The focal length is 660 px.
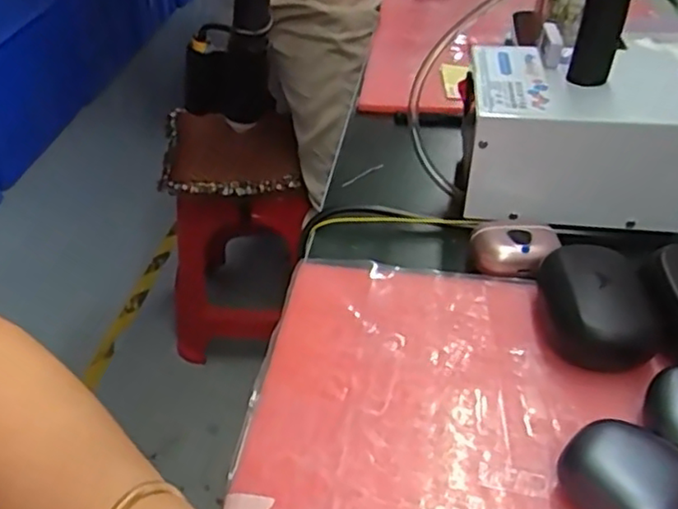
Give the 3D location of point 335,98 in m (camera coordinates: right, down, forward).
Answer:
(-0.008, -0.240, 1.023)

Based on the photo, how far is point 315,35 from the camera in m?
0.982

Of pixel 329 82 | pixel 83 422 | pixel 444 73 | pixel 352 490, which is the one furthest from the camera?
pixel 329 82

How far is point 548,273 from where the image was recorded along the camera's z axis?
1.362 feet

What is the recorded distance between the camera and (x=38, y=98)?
1.896 meters

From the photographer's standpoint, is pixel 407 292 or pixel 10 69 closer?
pixel 407 292

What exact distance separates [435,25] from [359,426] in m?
0.605

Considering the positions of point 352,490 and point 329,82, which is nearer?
point 352,490

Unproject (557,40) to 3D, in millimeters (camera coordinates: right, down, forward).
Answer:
(163, -160, 510)

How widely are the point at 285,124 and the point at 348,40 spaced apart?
0.394 metres

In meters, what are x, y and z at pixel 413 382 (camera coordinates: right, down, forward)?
(0.041, 0.072, 0.369)

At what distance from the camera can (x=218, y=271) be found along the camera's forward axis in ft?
5.330

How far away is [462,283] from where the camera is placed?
17.13 inches

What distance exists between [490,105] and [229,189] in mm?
729

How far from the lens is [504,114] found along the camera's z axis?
1.460ft

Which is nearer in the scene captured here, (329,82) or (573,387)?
(573,387)

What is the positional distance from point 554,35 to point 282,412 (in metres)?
0.355

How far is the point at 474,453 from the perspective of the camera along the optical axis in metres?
0.330

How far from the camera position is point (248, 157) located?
4.450 feet

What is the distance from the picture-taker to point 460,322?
1.320 ft

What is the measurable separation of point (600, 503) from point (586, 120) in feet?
0.818

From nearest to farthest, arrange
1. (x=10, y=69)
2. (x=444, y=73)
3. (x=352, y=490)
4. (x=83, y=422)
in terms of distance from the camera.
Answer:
1. (x=83, y=422)
2. (x=352, y=490)
3. (x=444, y=73)
4. (x=10, y=69)

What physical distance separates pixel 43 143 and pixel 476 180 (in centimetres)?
171.0
